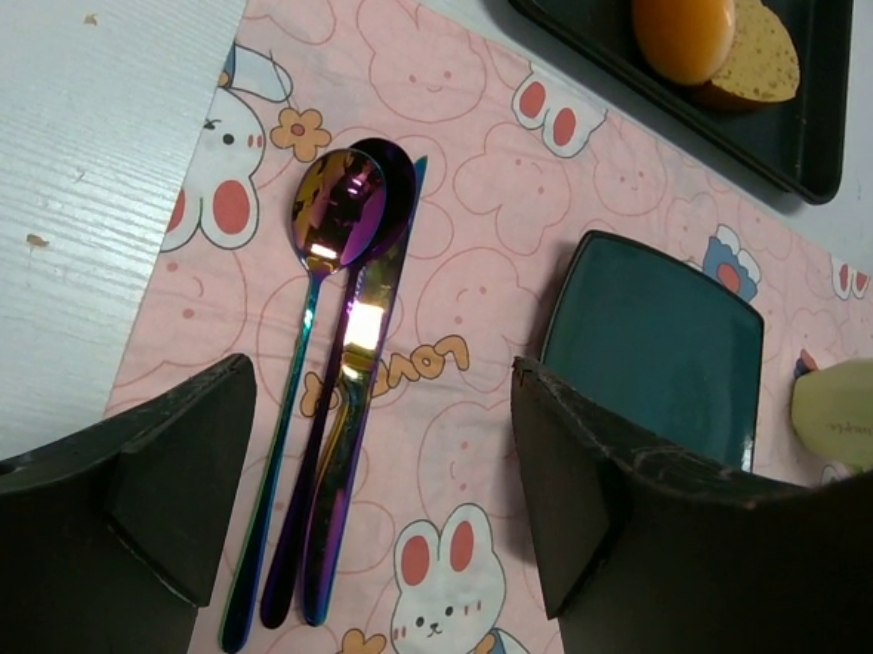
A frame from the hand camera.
the pink placemat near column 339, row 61 lateral offset from the jaws - left by 25 millimeters
approach-axis distance from the gripper tips to the pink placemat - 180 millimeters
